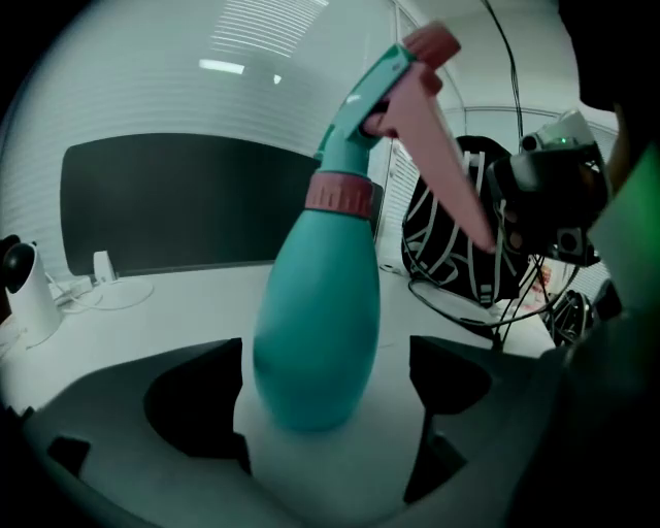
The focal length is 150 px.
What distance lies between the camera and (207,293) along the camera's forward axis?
0.199 metres

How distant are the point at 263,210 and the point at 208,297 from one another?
0.191 meters

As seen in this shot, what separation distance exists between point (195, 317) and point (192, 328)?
0.020 metres

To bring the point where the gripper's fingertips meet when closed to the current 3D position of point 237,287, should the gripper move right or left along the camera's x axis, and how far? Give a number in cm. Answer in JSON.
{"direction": "left", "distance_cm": 16.1}

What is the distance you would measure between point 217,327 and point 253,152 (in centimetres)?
29.8

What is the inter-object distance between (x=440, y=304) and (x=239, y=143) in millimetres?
502

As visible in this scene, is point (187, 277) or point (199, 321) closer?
point (199, 321)

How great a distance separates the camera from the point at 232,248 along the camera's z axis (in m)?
0.282

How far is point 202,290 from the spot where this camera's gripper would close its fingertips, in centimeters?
22.9

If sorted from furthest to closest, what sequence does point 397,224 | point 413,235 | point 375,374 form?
point 397,224, point 413,235, point 375,374

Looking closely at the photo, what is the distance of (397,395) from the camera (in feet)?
0.341

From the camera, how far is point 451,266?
331 millimetres

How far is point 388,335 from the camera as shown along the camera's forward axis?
18.1 centimetres

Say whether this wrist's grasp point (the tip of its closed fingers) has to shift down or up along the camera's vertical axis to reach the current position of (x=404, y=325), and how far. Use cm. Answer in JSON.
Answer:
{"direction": "down", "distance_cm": 3.6}

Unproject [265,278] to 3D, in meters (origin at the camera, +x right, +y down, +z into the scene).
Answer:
(-0.122, 0.028, 0.279)

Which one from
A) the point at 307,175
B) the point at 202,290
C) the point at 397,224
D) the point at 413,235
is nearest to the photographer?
the point at 202,290

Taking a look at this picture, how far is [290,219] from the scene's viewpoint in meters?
0.331

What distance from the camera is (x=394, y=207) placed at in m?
0.587

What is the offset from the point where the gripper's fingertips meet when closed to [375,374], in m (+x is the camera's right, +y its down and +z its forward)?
(0.035, 0.051, 0.015)

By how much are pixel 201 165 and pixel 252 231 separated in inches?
6.16

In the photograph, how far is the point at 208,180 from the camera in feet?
0.701

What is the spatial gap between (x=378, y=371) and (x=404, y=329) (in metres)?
0.089

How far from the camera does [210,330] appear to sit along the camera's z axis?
0.139 meters

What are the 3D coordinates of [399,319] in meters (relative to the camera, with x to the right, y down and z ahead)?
(0.106, 0.085, 0.219)

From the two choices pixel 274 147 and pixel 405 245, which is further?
pixel 405 245

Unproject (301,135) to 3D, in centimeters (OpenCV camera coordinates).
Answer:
(-7.1, -31.8, 31.6)

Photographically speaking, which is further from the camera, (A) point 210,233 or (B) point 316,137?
(B) point 316,137
